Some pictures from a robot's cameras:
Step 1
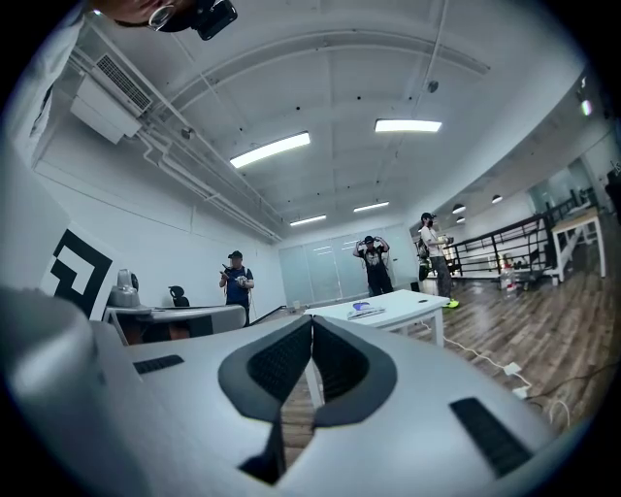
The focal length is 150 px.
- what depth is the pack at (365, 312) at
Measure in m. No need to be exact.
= 0.8
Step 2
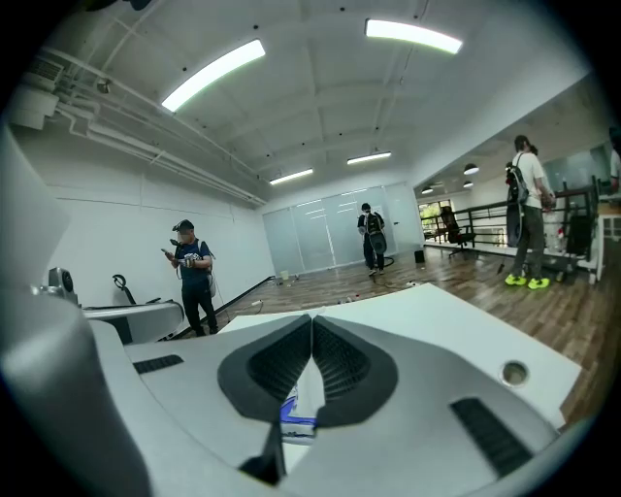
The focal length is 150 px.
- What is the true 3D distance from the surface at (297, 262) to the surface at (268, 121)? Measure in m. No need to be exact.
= 4.0
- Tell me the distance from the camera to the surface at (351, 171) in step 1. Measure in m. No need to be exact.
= 3.9
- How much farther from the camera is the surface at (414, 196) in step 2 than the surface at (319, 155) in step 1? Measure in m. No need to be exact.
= 1.0
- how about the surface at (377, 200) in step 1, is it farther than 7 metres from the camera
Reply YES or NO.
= NO
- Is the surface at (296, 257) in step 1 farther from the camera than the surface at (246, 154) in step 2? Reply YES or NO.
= YES
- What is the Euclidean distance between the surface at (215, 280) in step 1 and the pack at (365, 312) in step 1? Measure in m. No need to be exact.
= 2.9
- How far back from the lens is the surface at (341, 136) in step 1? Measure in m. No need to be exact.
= 2.6
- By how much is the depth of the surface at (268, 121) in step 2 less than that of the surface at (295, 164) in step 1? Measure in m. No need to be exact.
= 0.9
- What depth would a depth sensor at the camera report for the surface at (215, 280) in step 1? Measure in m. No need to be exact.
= 2.6
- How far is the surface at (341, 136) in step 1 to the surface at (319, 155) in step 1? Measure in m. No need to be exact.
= 0.7
